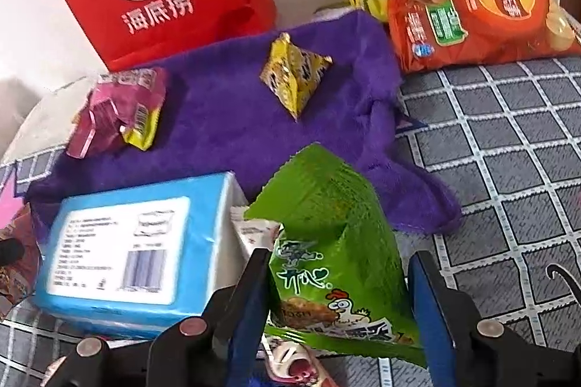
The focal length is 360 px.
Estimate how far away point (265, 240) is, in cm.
18.6
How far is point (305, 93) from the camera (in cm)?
29.8
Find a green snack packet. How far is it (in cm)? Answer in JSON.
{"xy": [336, 267], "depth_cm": 9.5}
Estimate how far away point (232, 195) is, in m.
0.193
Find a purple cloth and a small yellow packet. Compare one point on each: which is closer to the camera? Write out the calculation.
Purple cloth: pixel (222, 119), depth ≈ 32.0 cm
Small yellow packet: pixel (294, 72), depth ≈ 28.4 cm
Comparison: 28.4 < 32.0
Closer: small yellow packet
